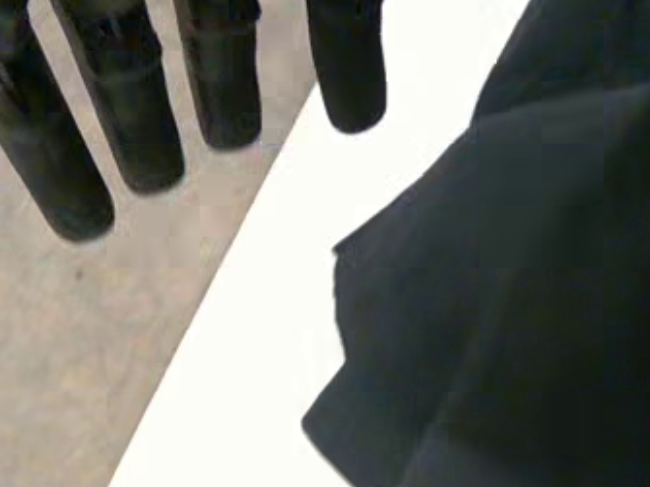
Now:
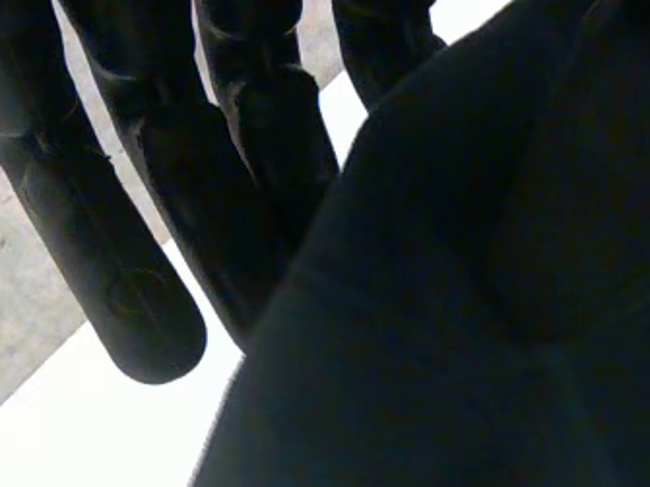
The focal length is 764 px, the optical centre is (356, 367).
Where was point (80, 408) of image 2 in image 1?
[205, 427]
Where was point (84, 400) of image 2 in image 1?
[207, 417]
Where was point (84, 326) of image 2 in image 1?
[186, 337]
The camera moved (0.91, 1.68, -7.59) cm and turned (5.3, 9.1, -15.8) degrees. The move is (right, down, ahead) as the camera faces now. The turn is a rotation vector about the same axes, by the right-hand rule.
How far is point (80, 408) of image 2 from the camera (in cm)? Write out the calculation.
Match in image 1: (205, 427)
Lens distortion: small
With the camera's turn undone = (205, 427) rotated by (-5.3, -9.1, 15.8) degrees = (52, 439)
Parallax in y = 439 - 408 = 31 px
Pixels from centre = 439 - 367 = 72 px
Depth = (focal length · move down - pixels from centre · move ahead) / parallax = (764 · 1.68 - 72 · (-7.59)) / 31 = (1283.52 - (-546.48)) / 31 = 1830 / 31 = 59.0 cm
